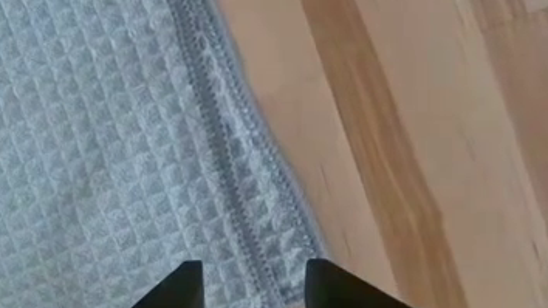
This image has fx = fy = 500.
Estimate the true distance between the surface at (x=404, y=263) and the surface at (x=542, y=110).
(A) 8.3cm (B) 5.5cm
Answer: B
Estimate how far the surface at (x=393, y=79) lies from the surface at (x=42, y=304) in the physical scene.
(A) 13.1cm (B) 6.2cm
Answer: A
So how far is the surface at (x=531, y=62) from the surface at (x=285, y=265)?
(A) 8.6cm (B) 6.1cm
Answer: A
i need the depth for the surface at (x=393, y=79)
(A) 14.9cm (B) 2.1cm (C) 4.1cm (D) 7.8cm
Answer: A
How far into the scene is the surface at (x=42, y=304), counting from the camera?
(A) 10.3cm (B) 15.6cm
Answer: B
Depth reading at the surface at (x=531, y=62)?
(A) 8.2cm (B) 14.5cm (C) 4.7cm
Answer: B
